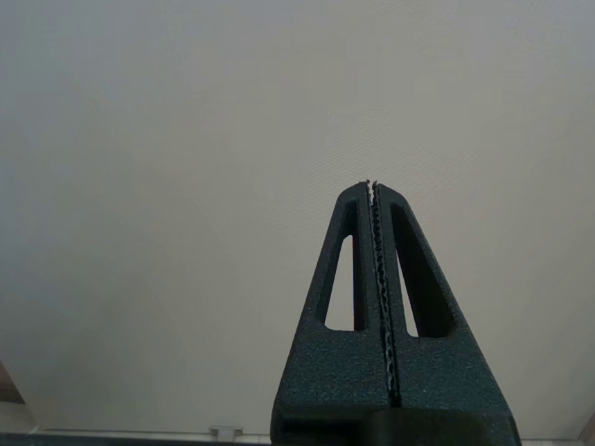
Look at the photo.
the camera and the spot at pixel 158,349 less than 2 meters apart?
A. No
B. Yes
B
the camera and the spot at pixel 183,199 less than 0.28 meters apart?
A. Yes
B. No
B
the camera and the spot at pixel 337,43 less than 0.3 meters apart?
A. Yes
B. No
B
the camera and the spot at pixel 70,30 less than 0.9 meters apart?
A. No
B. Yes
B
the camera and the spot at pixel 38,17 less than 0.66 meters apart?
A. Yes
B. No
A
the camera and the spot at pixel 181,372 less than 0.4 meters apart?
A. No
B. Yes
A
